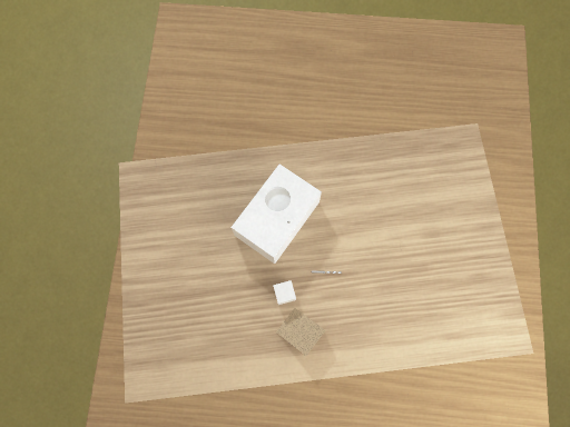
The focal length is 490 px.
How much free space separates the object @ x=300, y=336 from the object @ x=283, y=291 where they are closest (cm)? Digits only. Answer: 1
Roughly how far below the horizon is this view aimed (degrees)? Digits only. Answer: 74
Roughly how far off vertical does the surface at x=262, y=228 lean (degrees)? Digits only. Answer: 90
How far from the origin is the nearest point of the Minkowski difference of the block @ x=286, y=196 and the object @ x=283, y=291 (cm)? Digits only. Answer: 4
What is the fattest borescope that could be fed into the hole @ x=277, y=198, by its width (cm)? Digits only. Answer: 4
